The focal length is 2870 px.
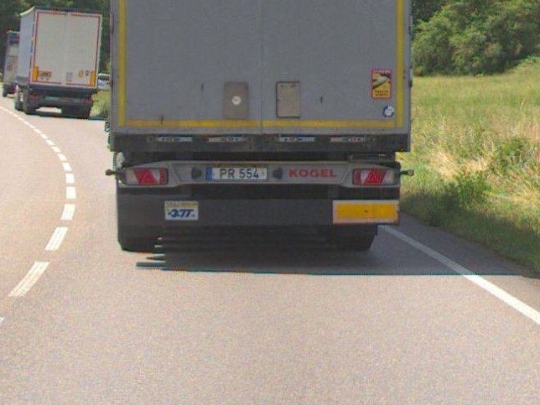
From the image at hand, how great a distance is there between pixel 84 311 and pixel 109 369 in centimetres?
391

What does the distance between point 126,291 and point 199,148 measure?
2415 millimetres

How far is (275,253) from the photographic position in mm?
26193

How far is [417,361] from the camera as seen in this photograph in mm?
16262

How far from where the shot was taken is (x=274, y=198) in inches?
1013

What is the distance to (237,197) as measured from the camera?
80.3 ft

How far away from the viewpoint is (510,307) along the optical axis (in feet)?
65.5

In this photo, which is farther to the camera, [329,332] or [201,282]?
[201,282]

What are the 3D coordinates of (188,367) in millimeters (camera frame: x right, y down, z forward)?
(-447, 904, 15872)

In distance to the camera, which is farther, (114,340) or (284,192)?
(284,192)

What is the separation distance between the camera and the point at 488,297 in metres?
20.9

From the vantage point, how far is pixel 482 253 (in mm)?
26376

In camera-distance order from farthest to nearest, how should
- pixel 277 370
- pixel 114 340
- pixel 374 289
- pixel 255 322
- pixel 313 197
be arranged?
1. pixel 313 197
2. pixel 374 289
3. pixel 255 322
4. pixel 114 340
5. pixel 277 370

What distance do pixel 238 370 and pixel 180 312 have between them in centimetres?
402

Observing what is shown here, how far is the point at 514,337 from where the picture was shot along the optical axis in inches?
699

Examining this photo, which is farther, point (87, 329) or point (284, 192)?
point (284, 192)

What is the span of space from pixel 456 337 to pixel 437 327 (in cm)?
71

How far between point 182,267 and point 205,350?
737 centimetres

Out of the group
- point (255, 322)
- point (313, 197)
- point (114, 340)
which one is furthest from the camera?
point (313, 197)

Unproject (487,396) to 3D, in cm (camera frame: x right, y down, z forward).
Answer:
(109, 96, 1439)

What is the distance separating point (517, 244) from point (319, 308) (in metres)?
8.15

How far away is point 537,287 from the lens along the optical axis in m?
22.2

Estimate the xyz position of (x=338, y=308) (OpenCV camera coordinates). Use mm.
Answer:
(472, 726, 19953)
